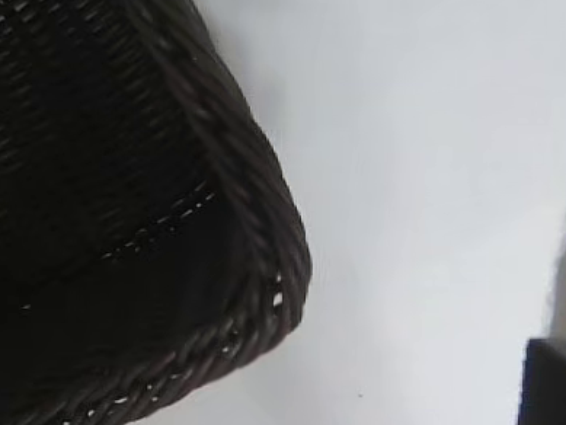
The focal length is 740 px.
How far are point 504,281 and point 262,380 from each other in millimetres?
105

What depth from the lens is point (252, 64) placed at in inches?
11.68

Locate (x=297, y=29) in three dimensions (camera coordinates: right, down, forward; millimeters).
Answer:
(6, -72, 294)

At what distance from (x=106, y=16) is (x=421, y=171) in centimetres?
13.8

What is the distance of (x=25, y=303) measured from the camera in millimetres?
306

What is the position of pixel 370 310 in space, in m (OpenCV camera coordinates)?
(0.035, 0.040, 0.304)

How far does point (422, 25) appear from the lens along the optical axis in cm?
28.9

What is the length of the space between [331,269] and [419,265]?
0.115 feet

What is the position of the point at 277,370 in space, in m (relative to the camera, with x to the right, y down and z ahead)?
(-0.003, 0.065, 0.310)

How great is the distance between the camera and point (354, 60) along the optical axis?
29.3 cm

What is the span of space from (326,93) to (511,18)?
2.89 inches

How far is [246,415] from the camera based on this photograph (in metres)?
0.314

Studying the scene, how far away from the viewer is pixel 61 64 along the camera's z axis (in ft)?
0.969

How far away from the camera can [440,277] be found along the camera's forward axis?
0.299 meters

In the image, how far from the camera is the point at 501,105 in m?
0.290

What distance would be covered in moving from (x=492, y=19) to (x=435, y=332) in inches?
4.84

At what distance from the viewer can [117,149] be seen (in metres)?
0.298

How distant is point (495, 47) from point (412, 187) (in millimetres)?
61
